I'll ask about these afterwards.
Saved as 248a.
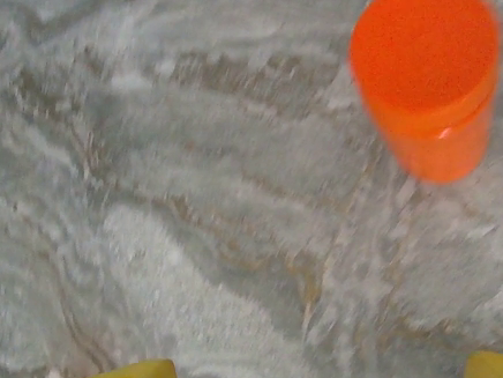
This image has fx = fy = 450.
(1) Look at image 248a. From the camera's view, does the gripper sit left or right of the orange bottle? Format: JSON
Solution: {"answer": "left"}
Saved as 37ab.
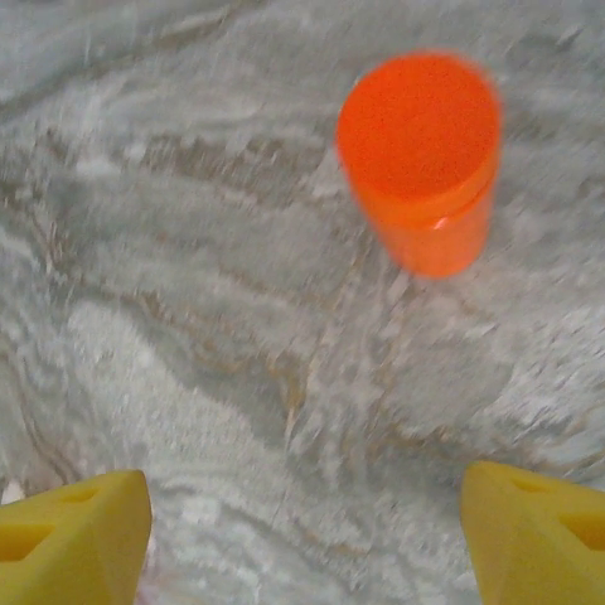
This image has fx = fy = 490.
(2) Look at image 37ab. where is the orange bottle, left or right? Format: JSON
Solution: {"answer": "right"}
